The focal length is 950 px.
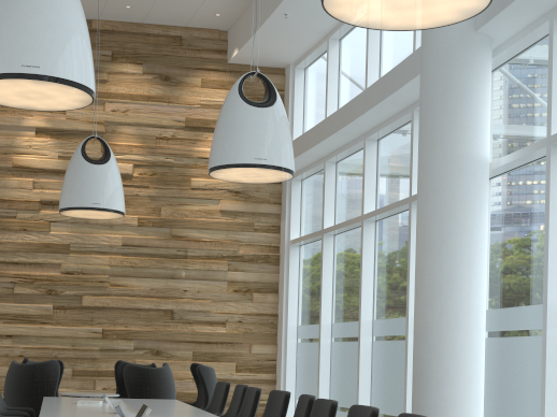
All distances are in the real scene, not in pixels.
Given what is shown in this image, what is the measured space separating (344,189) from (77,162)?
155 inches

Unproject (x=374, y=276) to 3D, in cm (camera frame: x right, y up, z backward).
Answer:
(128, -91, -1274)

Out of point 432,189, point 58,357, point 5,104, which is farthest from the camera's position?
point 58,357

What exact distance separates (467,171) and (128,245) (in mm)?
7930

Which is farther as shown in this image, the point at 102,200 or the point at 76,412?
the point at 102,200

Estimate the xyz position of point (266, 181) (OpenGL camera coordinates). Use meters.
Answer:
(-0.13, 0.28, -10.03)

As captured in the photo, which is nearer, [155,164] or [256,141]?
[256,141]

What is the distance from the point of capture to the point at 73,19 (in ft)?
22.4

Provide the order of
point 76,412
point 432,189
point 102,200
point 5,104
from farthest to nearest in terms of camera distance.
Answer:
point 102,200 → point 432,189 → point 76,412 → point 5,104

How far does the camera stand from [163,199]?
623 inches

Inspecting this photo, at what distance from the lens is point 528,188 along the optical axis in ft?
29.4

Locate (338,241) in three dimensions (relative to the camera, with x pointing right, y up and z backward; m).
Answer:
(0.88, -0.49, -14.20)

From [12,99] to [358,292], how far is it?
7.17 metres

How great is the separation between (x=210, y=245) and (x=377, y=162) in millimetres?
3942

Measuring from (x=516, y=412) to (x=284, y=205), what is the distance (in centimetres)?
781

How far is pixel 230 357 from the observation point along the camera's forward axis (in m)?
15.6

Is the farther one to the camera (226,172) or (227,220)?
(227,220)

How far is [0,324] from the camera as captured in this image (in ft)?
49.3

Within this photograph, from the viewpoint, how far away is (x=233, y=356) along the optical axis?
15652 mm

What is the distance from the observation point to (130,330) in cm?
1536

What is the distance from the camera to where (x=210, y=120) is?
1613 cm

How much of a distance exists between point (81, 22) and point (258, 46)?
8.72m

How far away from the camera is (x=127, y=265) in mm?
15504
